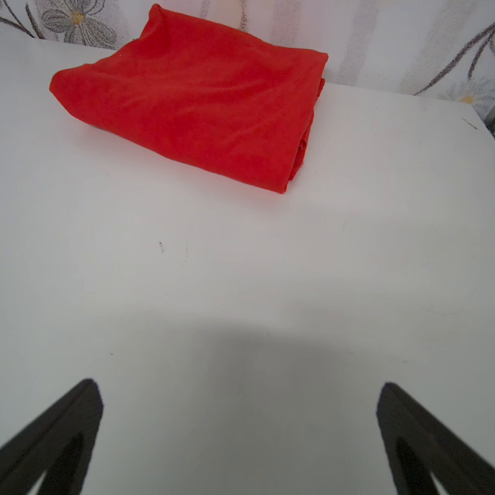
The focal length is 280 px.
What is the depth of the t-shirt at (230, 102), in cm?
29.4
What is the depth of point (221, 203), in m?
0.24
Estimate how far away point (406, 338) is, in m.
0.18
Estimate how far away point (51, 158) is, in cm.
26.1
